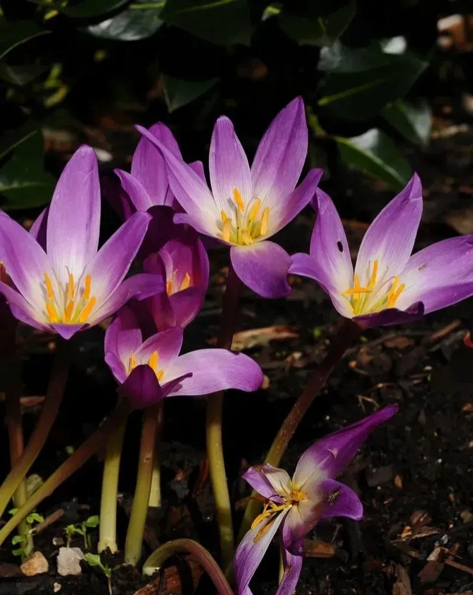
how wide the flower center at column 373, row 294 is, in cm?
roughly 2.0 cm
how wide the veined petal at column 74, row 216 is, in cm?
roughly 1.7 cm
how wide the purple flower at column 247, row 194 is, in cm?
roughly 5.9 cm
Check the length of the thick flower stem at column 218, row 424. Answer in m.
It's about 0.107 m long.
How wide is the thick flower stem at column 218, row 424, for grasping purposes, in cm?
That'd be about 0.5 cm.
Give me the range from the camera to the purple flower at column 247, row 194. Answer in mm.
Approximately 470 mm.
